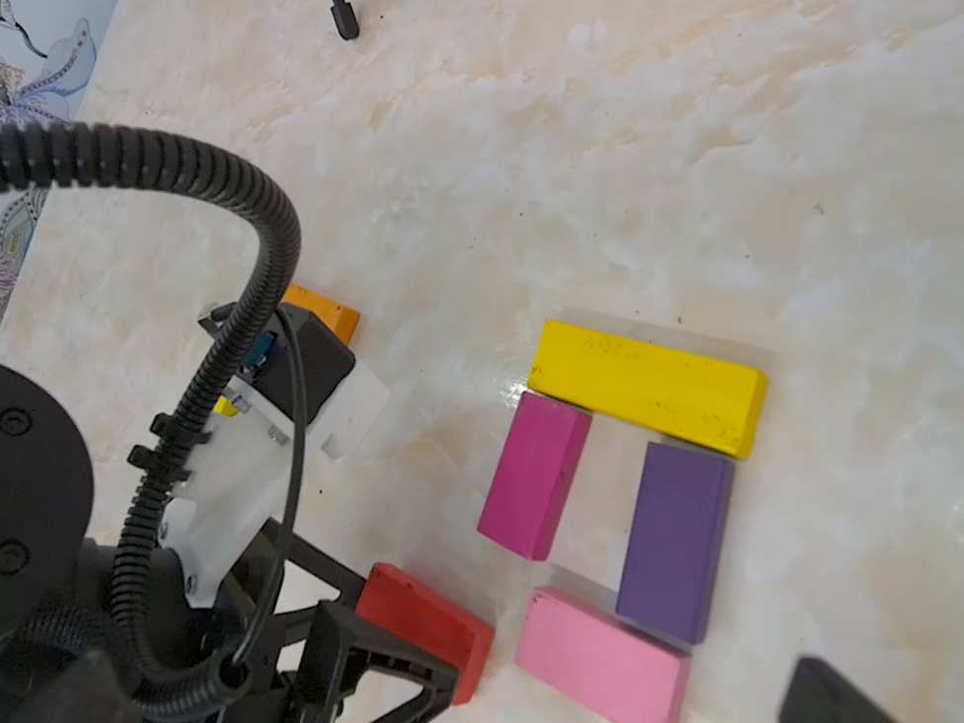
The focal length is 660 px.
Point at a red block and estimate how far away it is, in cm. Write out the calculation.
Position in the image: (398, 605)
Edge pixels: (372, 572), (480, 673)
Apparent span = sqrt((480 - 372)**2 + (673 - 572)**2) = 148 px
True span ~ 6.4 cm
Distance from the camera = focal length * true span / apparent span = 660 * 6.4 / 148 = 28.5 cm
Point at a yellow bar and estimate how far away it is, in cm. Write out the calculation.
Position in the image: (688, 395)
Edge pixels: (539, 346), (759, 417)
Apparent span = sqrt((759 - 539)**2 + (417 - 346)**2) = 231 px
True span ~ 9.2 cm
Distance from the camera = focal length * true span / apparent span = 660 * 9.2 / 231 = 26.3 cm
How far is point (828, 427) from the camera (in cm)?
23.4
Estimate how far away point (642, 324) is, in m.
0.28
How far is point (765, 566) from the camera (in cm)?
23.3
